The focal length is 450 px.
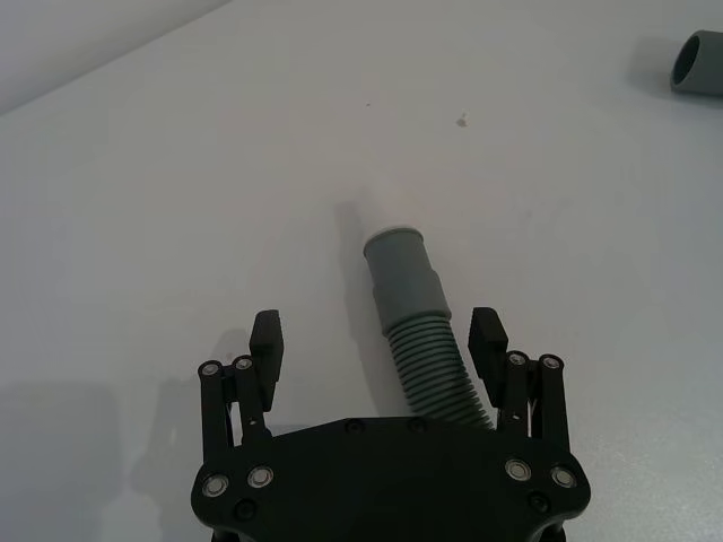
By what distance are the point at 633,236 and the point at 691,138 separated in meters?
0.09

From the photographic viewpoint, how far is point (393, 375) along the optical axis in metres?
0.17

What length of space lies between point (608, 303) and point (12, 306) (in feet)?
0.78

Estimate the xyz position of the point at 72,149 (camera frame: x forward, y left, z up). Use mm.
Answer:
(210, 139, 55)

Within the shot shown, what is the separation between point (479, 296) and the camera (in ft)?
0.60

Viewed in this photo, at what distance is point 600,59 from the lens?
0.27 m

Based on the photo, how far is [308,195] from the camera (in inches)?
7.97

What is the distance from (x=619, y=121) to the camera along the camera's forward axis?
0.24m

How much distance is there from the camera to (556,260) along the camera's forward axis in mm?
197

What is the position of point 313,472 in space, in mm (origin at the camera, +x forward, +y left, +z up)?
(106, 12, -50)

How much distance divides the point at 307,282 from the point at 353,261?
0.83 inches

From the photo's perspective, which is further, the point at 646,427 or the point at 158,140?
the point at 158,140

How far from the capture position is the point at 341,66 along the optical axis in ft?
0.81

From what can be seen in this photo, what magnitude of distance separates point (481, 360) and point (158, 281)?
0.419ft

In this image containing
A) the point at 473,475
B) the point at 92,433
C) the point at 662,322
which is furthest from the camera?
the point at 662,322

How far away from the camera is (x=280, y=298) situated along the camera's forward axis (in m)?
0.18

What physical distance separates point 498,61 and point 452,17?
46mm

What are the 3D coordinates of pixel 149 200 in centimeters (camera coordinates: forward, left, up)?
(19.6, 9.5, 2.8)

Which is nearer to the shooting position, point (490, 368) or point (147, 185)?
point (490, 368)

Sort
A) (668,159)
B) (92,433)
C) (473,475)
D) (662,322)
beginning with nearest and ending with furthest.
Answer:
(473,475) < (92,433) < (662,322) < (668,159)

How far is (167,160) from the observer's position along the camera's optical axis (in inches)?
8.22

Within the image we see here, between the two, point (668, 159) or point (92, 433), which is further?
point (668, 159)
